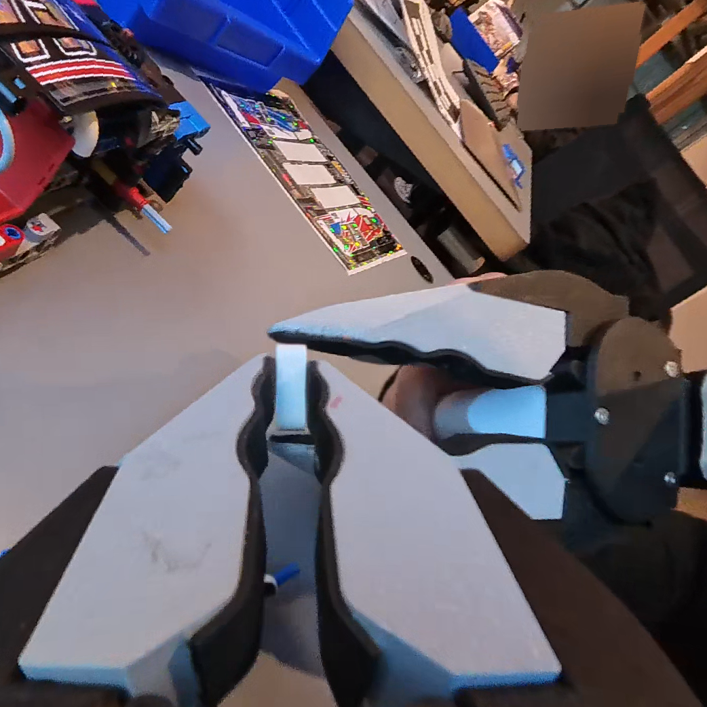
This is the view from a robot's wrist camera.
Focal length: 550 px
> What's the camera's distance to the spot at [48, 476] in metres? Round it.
approximately 0.16m
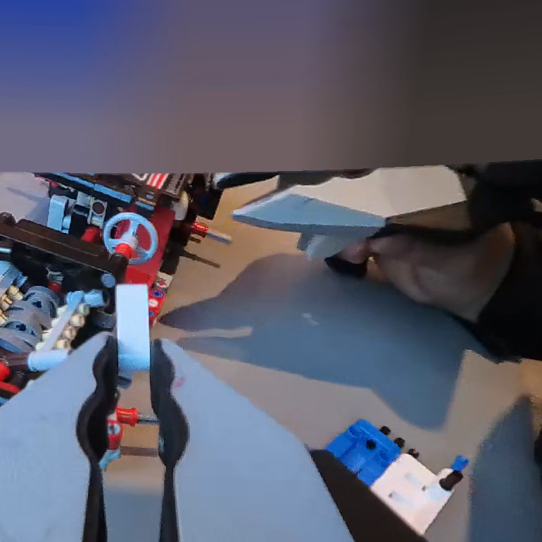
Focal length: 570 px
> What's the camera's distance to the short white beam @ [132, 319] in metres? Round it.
approximately 0.14m
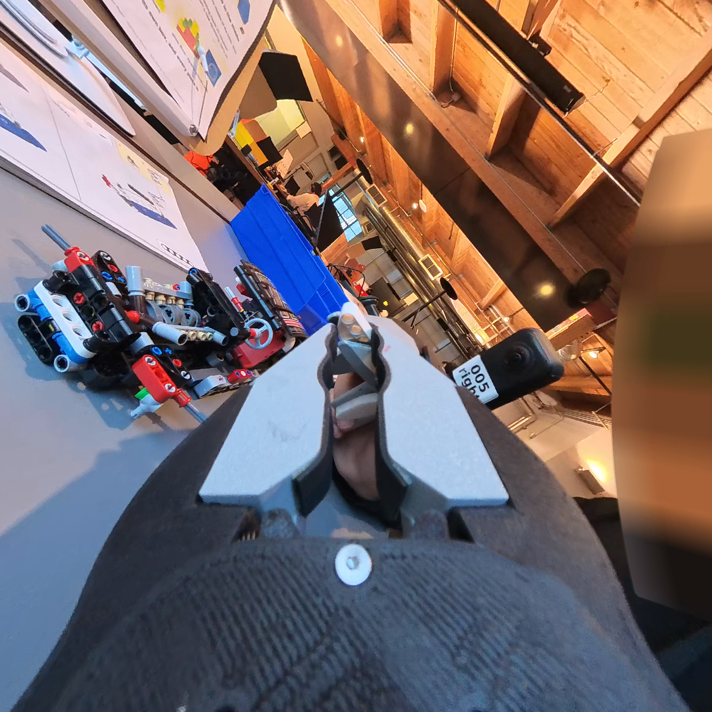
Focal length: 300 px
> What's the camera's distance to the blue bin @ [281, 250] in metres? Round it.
approximately 0.52m
